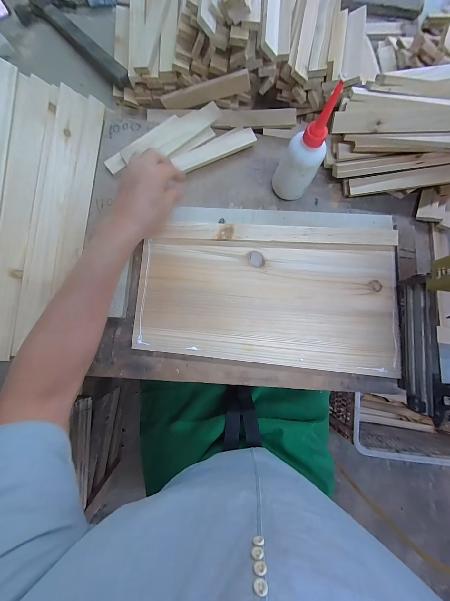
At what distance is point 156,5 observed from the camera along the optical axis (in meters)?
0.405

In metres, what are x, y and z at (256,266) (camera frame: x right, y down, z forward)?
(0.053, -0.057, 0.387)

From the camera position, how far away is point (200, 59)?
0.378 m

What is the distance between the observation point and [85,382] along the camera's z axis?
1.947 feet

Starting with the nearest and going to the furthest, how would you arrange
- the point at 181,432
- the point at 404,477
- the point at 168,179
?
the point at 168,179
the point at 181,432
the point at 404,477

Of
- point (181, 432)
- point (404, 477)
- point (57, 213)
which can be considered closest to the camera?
point (57, 213)

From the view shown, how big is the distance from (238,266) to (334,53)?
16.08 inches

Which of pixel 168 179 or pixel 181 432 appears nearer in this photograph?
pixel 168 179

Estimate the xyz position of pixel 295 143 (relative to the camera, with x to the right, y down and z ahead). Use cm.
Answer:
(10.0, -22.3, 33.0)

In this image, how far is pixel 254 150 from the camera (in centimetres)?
42.6

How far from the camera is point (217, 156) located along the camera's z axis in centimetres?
41.0

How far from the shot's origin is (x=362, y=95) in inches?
14.28

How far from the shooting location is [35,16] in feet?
1.495

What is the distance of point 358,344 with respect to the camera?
1.252 ft

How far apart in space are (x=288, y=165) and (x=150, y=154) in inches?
7.93

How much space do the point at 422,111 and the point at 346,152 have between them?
108 millimetres

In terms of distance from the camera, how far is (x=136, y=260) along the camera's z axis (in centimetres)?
38.3

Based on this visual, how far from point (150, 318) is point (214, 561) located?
0.276 metres

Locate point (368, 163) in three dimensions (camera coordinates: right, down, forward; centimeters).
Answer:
(24.6, -23.4, 39.7)

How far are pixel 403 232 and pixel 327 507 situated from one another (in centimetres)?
42.8

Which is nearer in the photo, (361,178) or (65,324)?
(65,324)

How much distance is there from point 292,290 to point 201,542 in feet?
1.041
